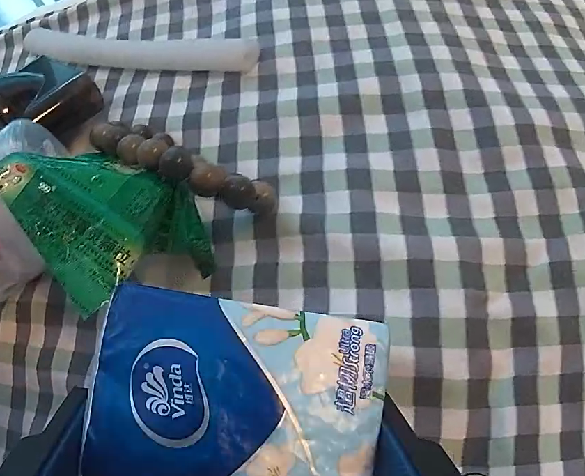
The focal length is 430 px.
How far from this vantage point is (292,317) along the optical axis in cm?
10.4

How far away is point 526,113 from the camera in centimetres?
16.1

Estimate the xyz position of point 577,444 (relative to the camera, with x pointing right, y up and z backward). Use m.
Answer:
(0.098, -0.063, -0.108)

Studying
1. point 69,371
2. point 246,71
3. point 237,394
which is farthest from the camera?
point 246,71

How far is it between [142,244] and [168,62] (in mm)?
125

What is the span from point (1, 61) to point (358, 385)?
1.098ft

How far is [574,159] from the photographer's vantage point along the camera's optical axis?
0.149 meters

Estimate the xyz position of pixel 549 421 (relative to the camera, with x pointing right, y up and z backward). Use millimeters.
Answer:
(87, -56, -114)

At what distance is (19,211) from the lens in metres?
0.118

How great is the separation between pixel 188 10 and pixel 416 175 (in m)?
0.172

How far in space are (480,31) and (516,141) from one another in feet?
0.230

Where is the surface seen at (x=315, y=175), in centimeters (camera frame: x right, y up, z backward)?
(0.9, 2.4, -16.7)

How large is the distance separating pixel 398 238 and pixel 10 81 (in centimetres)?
20.0

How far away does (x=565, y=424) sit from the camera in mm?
112

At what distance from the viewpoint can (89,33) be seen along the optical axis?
0.243 meters

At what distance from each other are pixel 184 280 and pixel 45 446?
9.2 cm

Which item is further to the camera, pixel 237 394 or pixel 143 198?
pixel 143 198

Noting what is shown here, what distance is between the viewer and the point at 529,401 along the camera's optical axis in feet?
0.387

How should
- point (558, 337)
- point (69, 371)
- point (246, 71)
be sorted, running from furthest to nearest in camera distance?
point (246, 71) > point (69, 371) > point (558, 337)

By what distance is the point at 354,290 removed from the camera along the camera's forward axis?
0.473ft

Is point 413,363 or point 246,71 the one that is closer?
point 413,363

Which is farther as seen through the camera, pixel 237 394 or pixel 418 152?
pixel 418 152

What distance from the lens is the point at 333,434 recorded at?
0.306 ft
